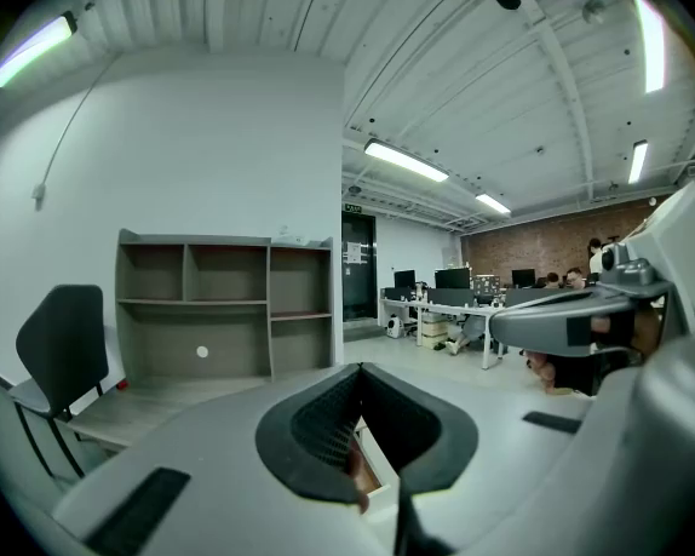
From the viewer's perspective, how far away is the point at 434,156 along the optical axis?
2141mm

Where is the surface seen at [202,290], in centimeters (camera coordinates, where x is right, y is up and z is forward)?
(-60.1, -5.2, 65.3)

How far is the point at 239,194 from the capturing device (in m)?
0.710

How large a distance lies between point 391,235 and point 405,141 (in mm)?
2308

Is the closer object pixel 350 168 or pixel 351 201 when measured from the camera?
pixel 350 168

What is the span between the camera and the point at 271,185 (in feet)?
2.518

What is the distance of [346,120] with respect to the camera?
1623 millimetres

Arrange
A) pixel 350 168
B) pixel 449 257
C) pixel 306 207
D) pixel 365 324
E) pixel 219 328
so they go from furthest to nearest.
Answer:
1. pixel 449 257
2. pixel 365 324
3. pixel 350 168
4. pixel 306 207
5. pixel 219 328

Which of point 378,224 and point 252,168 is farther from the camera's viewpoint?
point 378,224

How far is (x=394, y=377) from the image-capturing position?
8.5 cm

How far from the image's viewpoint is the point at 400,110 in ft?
4.739

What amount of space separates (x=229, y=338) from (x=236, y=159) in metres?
0.813

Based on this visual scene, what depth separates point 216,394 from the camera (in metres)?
0.528

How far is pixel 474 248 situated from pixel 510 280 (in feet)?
4.416

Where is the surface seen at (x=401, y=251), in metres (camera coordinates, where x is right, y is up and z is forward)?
(1.261, 0.626, 4.146)

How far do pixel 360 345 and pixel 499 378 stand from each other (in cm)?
211.5

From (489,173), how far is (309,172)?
3149 millimetres

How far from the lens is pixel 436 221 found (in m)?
4.211

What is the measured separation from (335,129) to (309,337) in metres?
1.172

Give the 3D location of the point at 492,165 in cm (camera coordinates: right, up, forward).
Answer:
(220.1, 173.0, 206.4)

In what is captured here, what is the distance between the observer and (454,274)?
2334 mm

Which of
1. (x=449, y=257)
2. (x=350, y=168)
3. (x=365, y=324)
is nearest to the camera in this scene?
(x=350, y=168)

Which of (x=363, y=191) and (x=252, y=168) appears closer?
(x=252, y=168)
